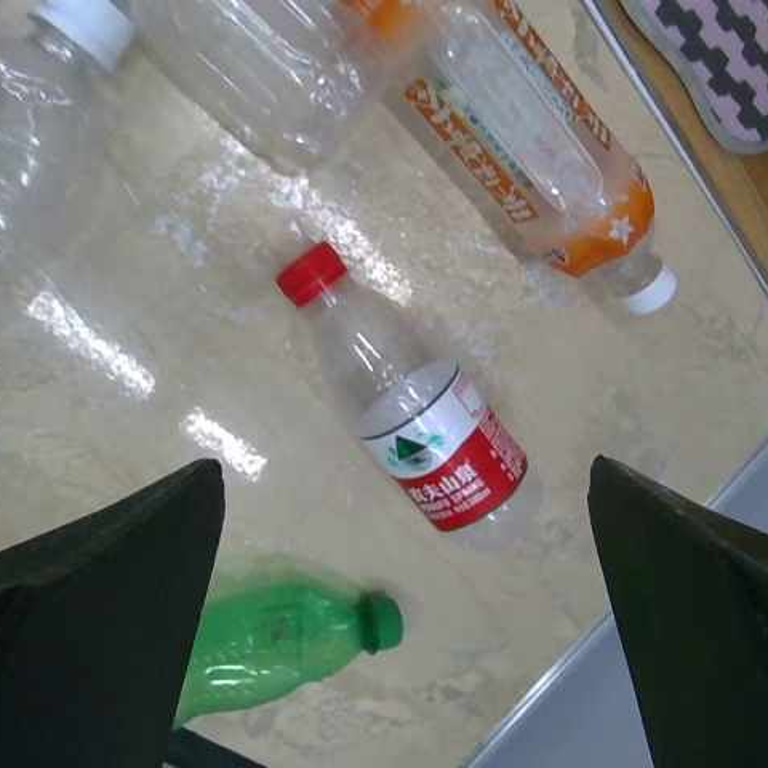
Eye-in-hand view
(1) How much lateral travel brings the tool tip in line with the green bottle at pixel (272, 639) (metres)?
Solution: 0.071 metres left to line up with the green bottle at pixel (272, 639).
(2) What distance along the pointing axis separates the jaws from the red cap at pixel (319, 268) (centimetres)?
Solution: I'd say 14.7 centimetres.
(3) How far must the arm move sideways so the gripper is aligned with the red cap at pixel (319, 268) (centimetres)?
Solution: 4.1 centimetres left.
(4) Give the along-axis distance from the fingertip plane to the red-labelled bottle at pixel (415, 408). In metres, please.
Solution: The red-labelled bottle at pixel (415, 408): 0.103 metres.
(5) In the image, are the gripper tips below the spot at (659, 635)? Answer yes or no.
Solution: No.
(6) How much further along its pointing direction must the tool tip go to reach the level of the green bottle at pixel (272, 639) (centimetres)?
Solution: Roughly 2.9 centimetres ahead of the tips.
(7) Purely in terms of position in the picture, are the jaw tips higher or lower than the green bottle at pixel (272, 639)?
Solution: The jaw tips are higher in the picture.
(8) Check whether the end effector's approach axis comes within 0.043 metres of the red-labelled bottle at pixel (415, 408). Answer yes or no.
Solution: no
